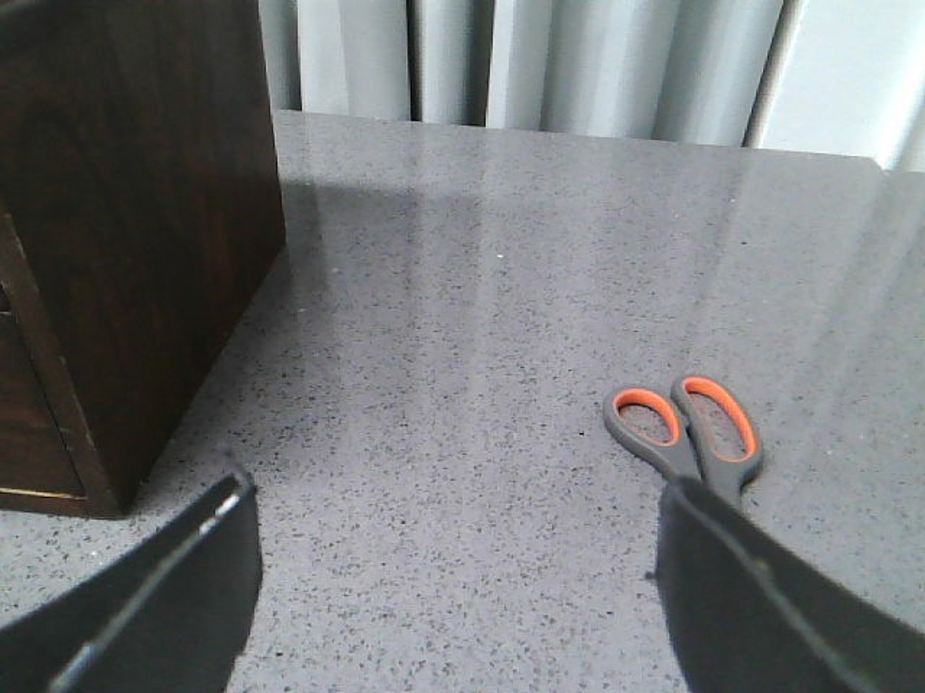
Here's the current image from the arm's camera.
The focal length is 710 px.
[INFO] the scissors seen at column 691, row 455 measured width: 8.1 cm.
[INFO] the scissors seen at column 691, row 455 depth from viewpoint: 35.5 cm.
